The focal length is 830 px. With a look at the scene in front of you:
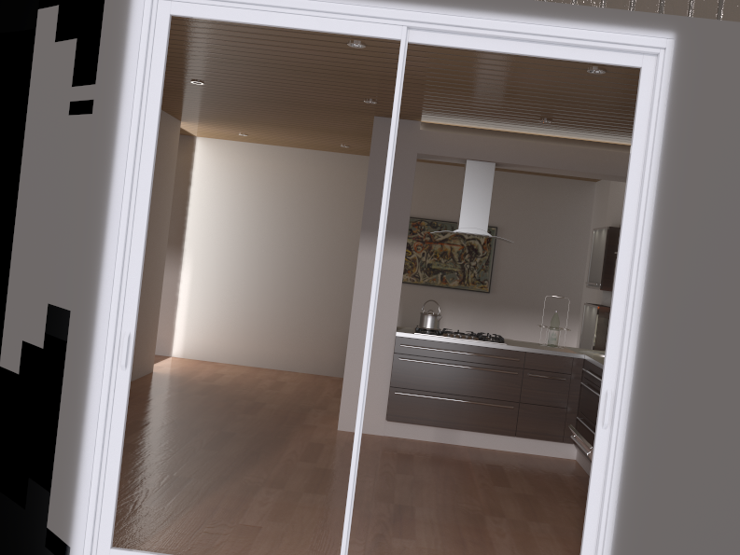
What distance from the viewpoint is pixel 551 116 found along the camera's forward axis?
6.09m

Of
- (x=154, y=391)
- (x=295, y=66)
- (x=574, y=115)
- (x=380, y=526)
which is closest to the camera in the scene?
(x=380, y=526)

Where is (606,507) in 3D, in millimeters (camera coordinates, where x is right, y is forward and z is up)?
(1028, 3601, -1004)

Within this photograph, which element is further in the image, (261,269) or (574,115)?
(261,269)

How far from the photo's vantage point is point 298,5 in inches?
142

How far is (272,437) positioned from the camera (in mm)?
6550

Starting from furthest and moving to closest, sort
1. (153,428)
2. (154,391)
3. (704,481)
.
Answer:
(154,391) → (153,428) → (704,481)

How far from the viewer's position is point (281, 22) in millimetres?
3626

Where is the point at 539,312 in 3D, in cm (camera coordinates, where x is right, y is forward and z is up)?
(204, 992, -43)

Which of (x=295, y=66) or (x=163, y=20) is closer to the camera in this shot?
(x=163, y=20)

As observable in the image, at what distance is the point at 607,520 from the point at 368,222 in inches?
154

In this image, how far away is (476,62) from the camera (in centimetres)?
476

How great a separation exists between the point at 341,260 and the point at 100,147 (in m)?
6.43

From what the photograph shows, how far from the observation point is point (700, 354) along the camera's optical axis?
3546mm

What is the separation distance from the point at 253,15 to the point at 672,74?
183 centimetres

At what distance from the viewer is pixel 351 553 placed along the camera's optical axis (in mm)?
4243

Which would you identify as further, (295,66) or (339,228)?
(339,228)

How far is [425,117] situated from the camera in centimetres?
681

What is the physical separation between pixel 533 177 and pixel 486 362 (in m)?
3.63

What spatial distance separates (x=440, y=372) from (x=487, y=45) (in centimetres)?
382

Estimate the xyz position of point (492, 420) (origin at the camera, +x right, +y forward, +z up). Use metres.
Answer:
(1.03, 6.96, -1.20)

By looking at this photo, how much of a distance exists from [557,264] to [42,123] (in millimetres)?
7268

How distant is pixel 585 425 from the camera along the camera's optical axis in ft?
21.2
